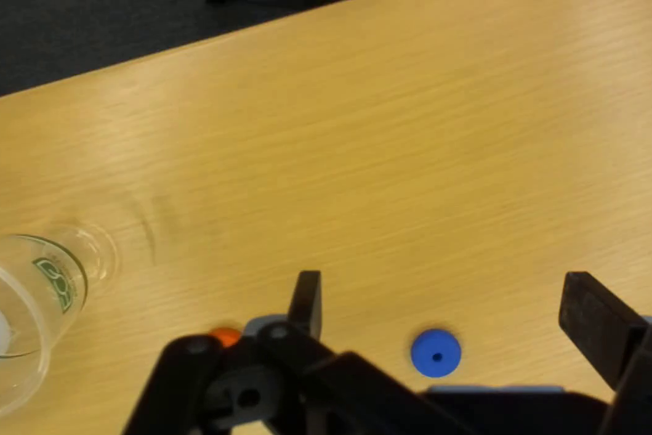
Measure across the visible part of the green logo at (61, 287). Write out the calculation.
Physical size ≈ 2.9 cm
Opposite edges: (43, 257), (71, 304)
Apparent size = √((71 - 43)² + (304 - 257)²) = 55 px
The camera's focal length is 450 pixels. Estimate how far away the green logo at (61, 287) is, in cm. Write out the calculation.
Distance = focal length × physical size / apparent size = 450 × 2.9 / 55 = 23.7 cm
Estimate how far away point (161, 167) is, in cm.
30.4
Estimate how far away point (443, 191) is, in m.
0.32
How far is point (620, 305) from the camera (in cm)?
13.0
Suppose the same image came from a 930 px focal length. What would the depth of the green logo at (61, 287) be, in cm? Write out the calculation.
Distance = focal length × physical size / apparent size = 930 × 2.9 / 55 = 49.0 cm
